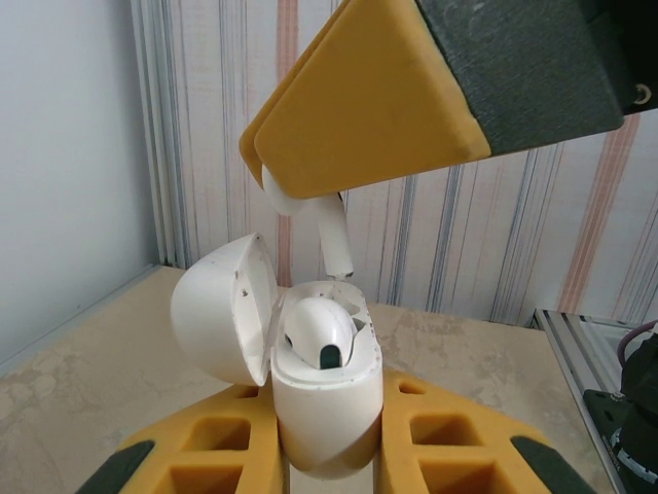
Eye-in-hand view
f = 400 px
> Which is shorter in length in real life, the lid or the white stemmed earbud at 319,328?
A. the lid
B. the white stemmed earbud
B
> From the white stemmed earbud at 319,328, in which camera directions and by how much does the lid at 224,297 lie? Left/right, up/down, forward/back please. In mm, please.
17 millimetres to the left, 5 millimetres up, 1 millimetre forward
